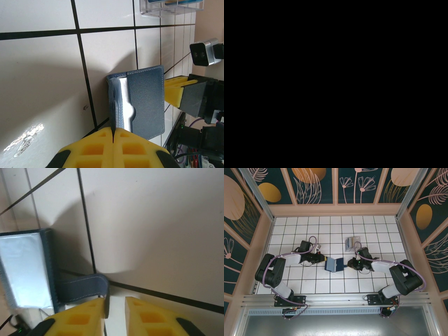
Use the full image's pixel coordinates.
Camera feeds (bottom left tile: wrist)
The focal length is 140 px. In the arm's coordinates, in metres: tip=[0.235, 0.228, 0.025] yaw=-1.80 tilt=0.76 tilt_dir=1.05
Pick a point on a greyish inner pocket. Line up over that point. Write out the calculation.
Greyish inner pocket: at (24, 269)
Spot straight below the gripper: (128, 294)
Error right in the picture ≈ -0.123 m
Error up in the picture ≈ 0.000 m
Picture right, in the arm's axes = (cos(yaw), sin(yaw)) = (cos(-1.80), sin(-1.80)) = (-0.227, -0.974)
Picture up, in the arm's axes = (-sin(yaw), cos(yaw)) = (0.974, -0.227)
Move = error right * picture right + error up * picture up = -0.123 * (-0.227, -0.974) + 0.000 * (0.974, -0.227) = (0.028, 0.120) m
New position = tip + move = (0.235, 0.228) + (0.028, 0.120) = (0.263, 0.348) m
Length of the move = sqrt(0.028^2 + 0.120^2) = 0.123 m
Lined up already (within 0.02 m)? 0.123 >= 0.02, so no
